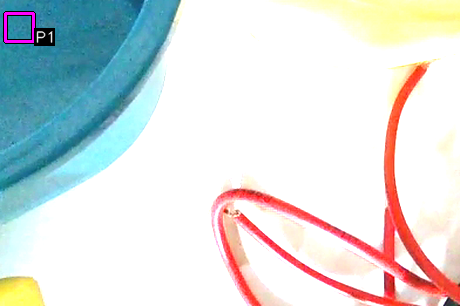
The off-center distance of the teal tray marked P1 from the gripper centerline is 3.0 in left.
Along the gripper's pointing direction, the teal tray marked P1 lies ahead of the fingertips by 2.7 in.
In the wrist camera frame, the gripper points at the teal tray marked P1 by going up.
